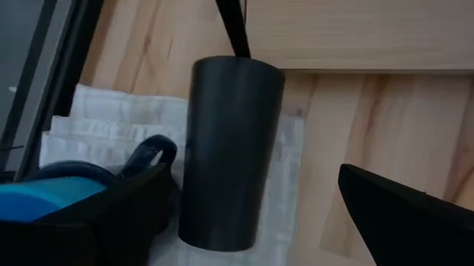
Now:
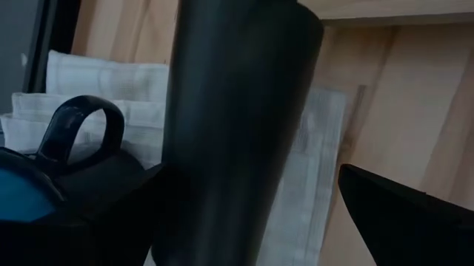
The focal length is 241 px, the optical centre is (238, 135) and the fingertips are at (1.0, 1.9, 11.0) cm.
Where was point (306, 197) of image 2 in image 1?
[283, 192]
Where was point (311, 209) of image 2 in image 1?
[287, 201]
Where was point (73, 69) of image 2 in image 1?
[99, 100]
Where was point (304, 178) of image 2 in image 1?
[280, 179]
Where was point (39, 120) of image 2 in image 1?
[72, 138]
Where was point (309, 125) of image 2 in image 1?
[282, 141]
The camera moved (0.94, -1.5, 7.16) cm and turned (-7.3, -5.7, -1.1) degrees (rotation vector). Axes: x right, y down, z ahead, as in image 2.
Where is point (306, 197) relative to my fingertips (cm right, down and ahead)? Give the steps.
Same point in image 1: (283, 192)
Lens distortion: small
With the camera's turn undone = (283, 192) rotated by (7.3, 5.7, 1.1) degrees = (306, 162)
Shift in y = 162 - 197 = -35 px
Pixels from centre = 162 - 135 = 27 px
Depth = (focal length * move down - pixels from centre * move ahead) / shift = (241 * (-1.5) - 27 * 7.16) / (-35) = (-361.5 - 193.32) / (-35) = -554.82 / (-35) = 15.9 cm
Right of the camera = (x - centre x) * depth / focal length = (306 - 238) * 15.9 / 241 = 4.5 cm
Down from the camera = (y - centre y) * depth / focal length = (197 - 135) * 15.9 / 241 = 4.1 cm
From the fingertips = (right, down, depth) - fingertips = (4.5, 4.1, 15.9) - (1.0, 1.9, 11.0) = (3.5, 2.2, 4.9) cm
Between the fingers? no
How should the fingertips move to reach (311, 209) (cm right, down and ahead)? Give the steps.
Same point in image 1: (287, 201)
Lens distortion: small
With the camera's turn undone = (287, 201) rotated by (7.3, 5.7, 1.1) degrees = (310, 171)
Shift in y = 171 - 209 = -38 px
Pixels from centre = 171 - 135 = 36 px
Depth = (focal length * move down - pixels from centre * move ahead) / shift = (241 * (-1.5) - 36 * 7.16) / (-38) = (-361.5 - 257.76) / (-38) = -619.26 / (-38) = 16.3 cm
Right of the camera = (x - centre x) * depth / focal length = (311 - 238) * 16.3 / 241 = 4.9 cm
Down from the camera = (y - centre y) * depth / focal length = (209 - 135) * 16.3 / 241 = 5.0 cm
From the fingertips = (right, down, depth) - fingertips = (4.9, 5.0, 16.3) - (1.0, 1.9, 11.0) = (3.9, 3.1, 5.3) cm
Between the fingers? no
